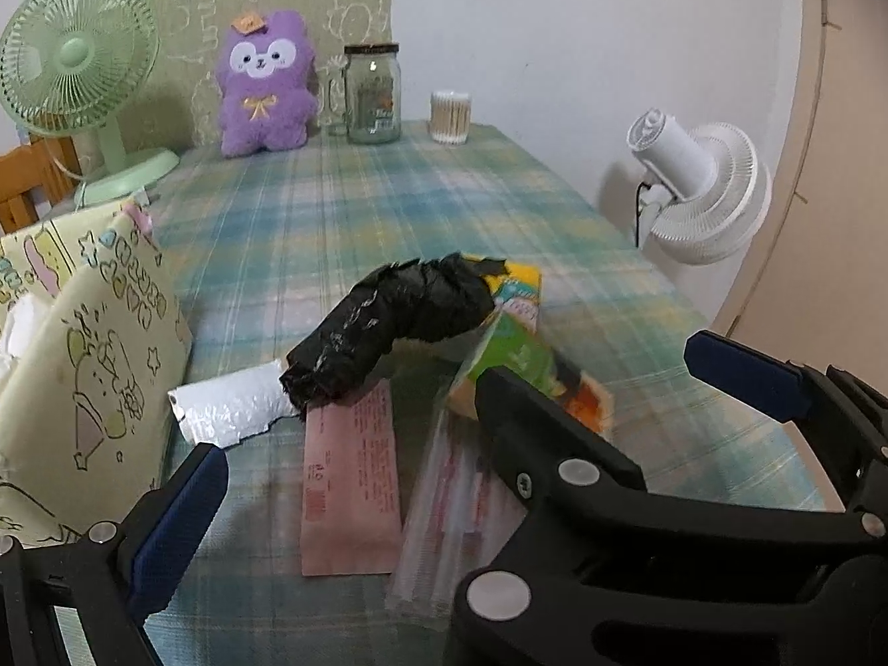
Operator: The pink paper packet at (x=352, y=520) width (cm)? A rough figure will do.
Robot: My estimate is 4 cm.
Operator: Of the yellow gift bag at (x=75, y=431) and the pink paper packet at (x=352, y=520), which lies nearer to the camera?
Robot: The nearer one is the yellow gift bag.
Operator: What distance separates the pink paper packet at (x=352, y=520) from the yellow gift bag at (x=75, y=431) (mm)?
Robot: 107 mm or so.
